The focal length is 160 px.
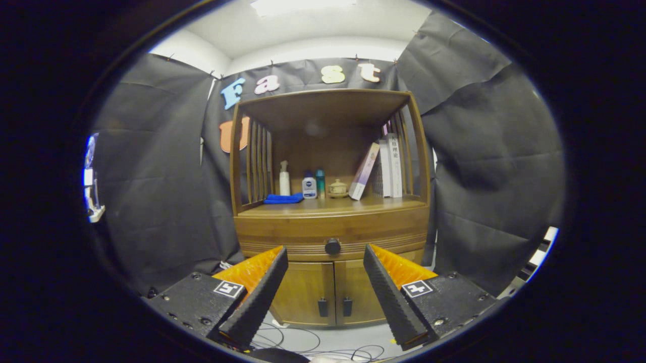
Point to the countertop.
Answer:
[373,202]

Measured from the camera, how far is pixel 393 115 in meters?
0.564

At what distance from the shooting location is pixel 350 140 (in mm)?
746

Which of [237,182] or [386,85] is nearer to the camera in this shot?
[237,182]

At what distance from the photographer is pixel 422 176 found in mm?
404

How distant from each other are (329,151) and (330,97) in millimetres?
348

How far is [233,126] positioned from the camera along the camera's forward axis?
15.07 inches

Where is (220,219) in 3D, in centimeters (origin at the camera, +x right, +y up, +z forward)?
(-83.4, -31.9, 104.1)

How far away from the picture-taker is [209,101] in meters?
0.877

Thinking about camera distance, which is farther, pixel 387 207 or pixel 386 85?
pixel 386 85

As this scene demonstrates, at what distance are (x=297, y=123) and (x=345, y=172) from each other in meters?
0.336

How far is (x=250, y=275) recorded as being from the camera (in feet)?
0.274

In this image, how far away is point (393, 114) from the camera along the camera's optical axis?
550mm

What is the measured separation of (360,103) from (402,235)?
488mm

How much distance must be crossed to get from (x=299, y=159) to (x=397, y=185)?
45.9cm

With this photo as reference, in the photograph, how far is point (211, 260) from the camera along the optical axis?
2.954 ft

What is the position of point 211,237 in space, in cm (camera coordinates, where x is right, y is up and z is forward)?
(-92.2, -49.3, 96.7)

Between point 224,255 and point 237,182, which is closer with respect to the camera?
point 237,182

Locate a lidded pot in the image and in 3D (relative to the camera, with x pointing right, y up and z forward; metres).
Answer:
(337, 189), at (0.043, -0.028, 0.674)

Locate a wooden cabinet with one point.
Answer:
(330,222)
